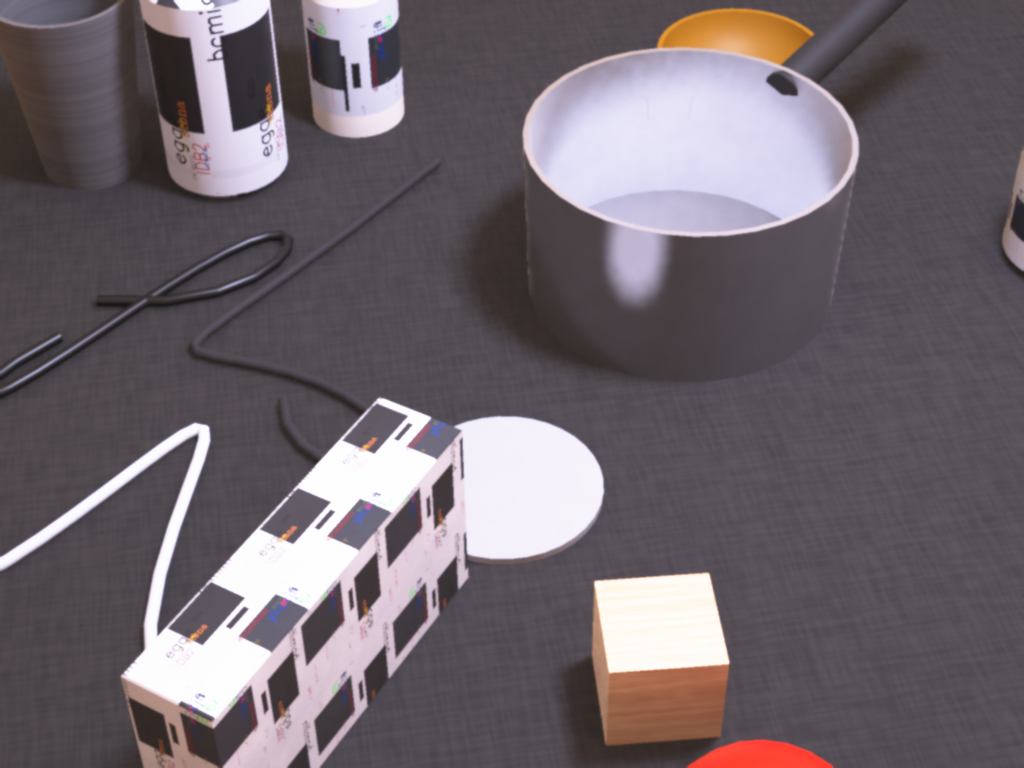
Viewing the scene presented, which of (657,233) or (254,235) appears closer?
(657,233)

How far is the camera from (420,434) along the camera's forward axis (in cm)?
71.8

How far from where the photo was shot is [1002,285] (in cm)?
93.6

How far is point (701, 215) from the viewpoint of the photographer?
0.979 m

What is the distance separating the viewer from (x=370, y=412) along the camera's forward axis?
28.66 inches

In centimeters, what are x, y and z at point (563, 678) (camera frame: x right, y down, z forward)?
(2.2, 12.6, 74.0)

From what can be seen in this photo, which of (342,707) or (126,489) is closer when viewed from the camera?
(342,707)

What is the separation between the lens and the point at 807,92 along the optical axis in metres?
0.916

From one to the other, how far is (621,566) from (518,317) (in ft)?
0.603

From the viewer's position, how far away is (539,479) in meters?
0.824

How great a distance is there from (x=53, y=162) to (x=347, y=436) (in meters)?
0.375

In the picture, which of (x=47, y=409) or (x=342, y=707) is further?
(x=47, y=409)

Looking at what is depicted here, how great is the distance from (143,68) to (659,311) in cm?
43.7

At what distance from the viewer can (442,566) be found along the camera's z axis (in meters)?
0.751

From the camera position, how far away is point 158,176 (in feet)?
3.343

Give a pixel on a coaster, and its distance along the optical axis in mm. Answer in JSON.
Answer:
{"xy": [526, 489], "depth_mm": 819}

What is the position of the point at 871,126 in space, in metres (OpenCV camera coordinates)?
(0.219, -0.157, 1.051)

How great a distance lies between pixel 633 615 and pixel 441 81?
493mm
